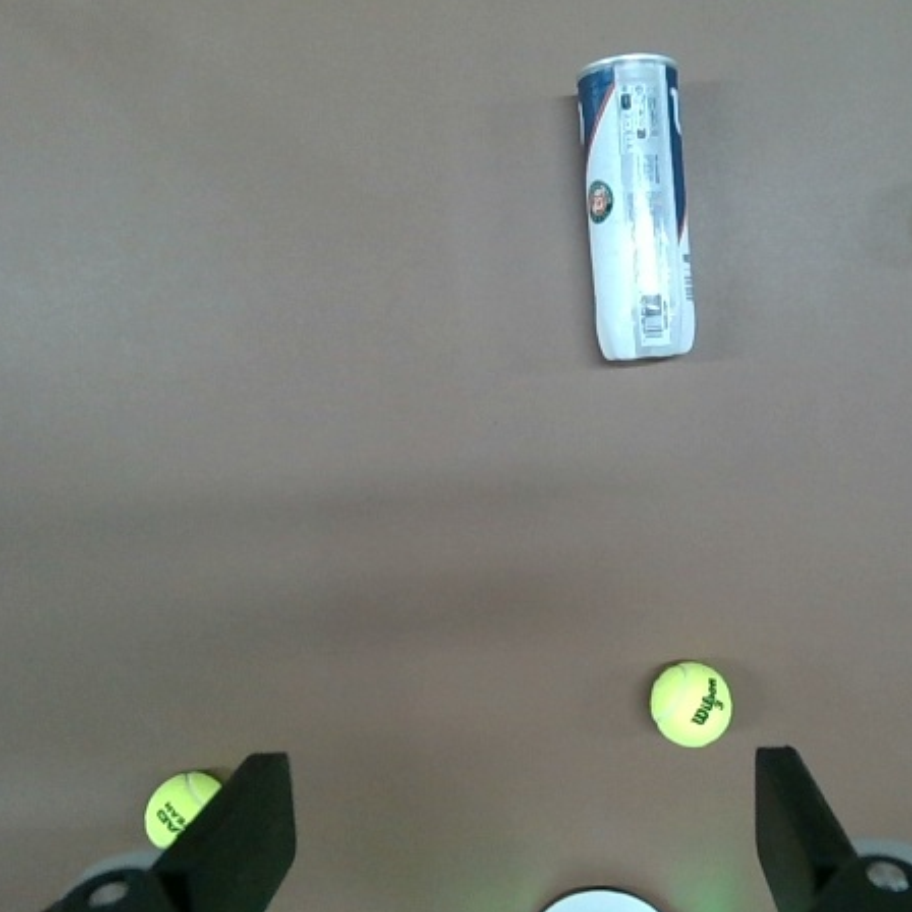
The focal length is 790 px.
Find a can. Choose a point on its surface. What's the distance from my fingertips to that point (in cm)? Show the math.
Where the fingertips would meet: pixel (525, 760), depth ≈ 16.4 cm
Can: pixel (628, 94), depth ≈ 55.2 cm
Ahead = object depth − fingertip depth = 55.2 − 16.4 = 38.8 cm
Right of the fingertips ≈ 4.7 cm
Down from the fingertips ≈ -32.7 cm
Total distance = √(ahead² + right² + down²) = √(38.8² + 4.7² + (-32.7)²) = 51.0 cm
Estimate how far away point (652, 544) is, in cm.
68.0
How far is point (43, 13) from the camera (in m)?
0.625
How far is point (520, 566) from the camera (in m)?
0.690
